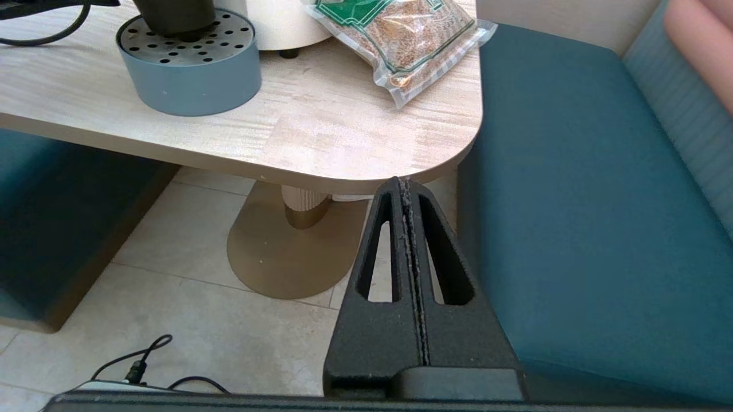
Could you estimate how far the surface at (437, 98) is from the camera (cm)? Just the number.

38.8

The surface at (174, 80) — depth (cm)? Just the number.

30.6

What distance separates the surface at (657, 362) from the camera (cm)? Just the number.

52.2

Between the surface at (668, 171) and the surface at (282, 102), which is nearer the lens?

surface at (282, 102)

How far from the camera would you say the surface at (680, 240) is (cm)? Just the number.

65.8

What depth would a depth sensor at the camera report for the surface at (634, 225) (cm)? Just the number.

67.1

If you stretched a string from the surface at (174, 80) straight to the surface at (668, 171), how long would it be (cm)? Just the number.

92.2

